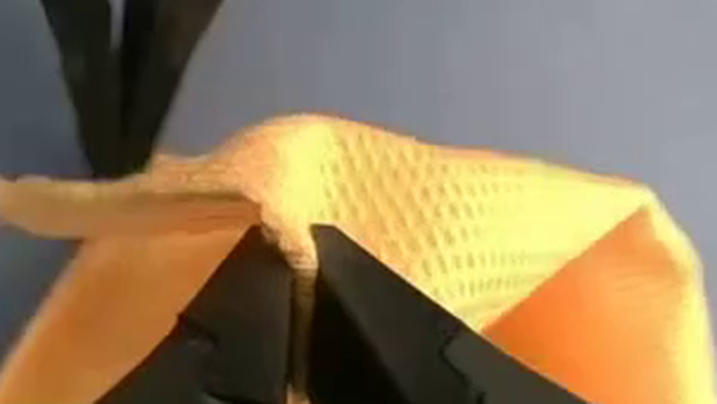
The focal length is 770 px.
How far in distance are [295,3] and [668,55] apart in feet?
0.858

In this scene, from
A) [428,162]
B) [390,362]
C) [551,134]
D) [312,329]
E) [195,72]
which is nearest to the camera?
[390,362]

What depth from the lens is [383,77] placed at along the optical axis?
29.2 cm

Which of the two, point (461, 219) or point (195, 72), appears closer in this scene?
point (461, 219)

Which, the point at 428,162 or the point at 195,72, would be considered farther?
the point at 195,72

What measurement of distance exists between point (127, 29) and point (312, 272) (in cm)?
9.4

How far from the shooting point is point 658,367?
0.172m

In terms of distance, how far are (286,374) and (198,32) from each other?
0.112 meters

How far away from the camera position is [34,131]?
194 millimetres

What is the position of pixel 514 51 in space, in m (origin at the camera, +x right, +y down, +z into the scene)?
(0.068, -0.069, 0.355)

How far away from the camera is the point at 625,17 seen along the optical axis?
0.435 metres

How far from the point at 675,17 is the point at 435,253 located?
40.4 centimetres

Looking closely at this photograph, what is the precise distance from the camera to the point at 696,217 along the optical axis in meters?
0.407

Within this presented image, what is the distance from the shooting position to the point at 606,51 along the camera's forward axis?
0.409 m

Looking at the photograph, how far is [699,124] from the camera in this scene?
0.443 metres

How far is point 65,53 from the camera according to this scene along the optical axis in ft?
0.501

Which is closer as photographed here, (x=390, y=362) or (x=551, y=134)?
(x=390, y=362)

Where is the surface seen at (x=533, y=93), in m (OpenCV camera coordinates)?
(0.075, -0.049, 0.352)

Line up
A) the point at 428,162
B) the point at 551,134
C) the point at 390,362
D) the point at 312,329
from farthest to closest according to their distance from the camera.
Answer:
the point at 551,134
the point at 428,162
the point at 312,329
the point at 390,362

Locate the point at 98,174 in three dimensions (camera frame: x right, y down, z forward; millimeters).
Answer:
(-61, -6, 173)

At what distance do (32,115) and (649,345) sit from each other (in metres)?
0.157

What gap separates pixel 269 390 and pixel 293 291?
0.024 meters

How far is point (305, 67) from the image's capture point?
266mm
